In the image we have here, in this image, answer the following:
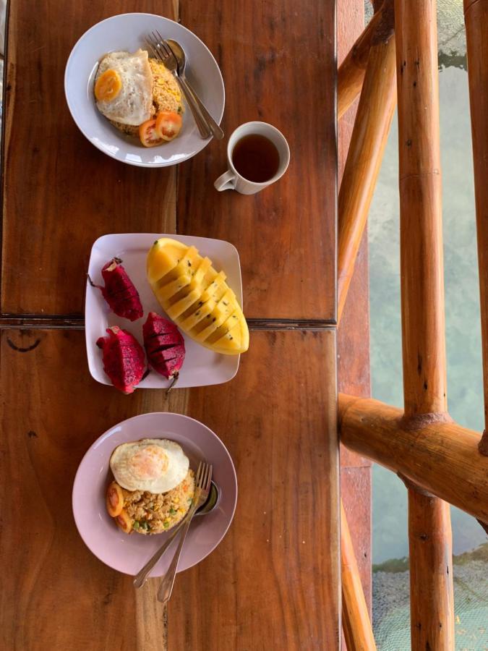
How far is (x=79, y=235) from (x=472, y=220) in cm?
160

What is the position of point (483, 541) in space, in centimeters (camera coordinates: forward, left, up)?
(184, -87, -79)

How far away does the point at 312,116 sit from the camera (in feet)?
2.91

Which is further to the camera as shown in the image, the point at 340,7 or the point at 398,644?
the point at 398,644

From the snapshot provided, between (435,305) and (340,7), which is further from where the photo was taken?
(340,7)

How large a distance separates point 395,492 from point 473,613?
45 centimetres

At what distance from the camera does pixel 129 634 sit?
0.80 m

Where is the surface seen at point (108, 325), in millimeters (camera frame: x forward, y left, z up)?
(756, 203, 1)

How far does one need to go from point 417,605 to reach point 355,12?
56.3 inches

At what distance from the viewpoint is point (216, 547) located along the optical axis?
83 cm

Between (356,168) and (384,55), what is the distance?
0.65 ft

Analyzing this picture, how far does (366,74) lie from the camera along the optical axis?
3.04ft

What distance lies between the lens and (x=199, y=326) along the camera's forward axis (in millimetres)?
746

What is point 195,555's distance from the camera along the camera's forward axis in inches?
29.9

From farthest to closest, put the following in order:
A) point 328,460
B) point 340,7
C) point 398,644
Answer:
point 398,644 → point 340,7 → point 328,460

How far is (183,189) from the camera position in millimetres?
838

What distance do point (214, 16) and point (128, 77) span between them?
235 millimetres

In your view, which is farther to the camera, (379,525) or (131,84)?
(379,525)

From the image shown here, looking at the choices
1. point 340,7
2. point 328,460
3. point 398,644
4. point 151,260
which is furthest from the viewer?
point 398,644

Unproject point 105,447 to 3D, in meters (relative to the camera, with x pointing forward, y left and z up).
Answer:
(0.74, 0.20, -0.18)

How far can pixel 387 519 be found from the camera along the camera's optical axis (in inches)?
71.8

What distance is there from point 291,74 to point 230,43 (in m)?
0.12

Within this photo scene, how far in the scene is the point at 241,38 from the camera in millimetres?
874
